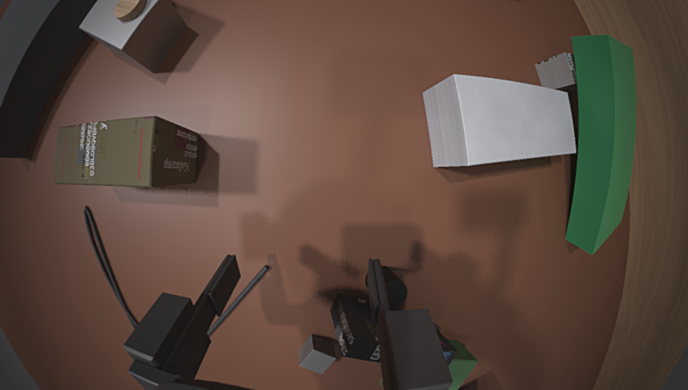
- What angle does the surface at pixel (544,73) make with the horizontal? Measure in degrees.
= 90
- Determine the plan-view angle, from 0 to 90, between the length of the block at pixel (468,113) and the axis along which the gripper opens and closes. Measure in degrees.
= 8
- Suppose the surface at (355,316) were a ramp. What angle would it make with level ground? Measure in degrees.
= 90
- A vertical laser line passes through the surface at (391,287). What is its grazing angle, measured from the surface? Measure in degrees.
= 90
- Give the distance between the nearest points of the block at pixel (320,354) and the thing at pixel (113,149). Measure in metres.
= 0.14
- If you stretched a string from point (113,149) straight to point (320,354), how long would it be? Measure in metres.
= 0.18
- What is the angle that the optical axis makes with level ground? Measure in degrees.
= 79
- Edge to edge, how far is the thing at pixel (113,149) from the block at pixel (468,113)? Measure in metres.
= 0.16
